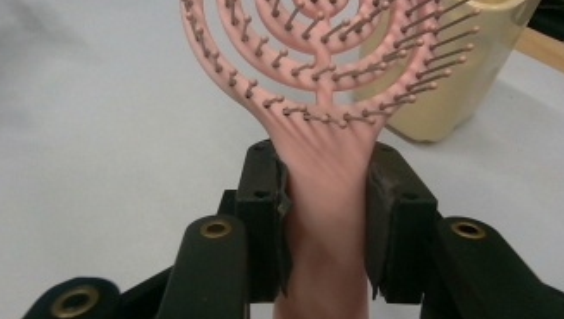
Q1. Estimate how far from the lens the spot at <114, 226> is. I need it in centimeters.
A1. 22.2 centimeters.

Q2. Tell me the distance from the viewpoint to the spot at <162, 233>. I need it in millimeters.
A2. 220 millimeters.

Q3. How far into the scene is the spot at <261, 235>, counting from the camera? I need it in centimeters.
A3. 7.4 centimeters.

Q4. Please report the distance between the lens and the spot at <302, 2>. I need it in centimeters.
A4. 8.1 centimeters.

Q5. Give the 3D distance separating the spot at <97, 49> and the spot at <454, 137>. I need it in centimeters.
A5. 31.1 centimeters.

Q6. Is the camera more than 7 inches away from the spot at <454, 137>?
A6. Yes.

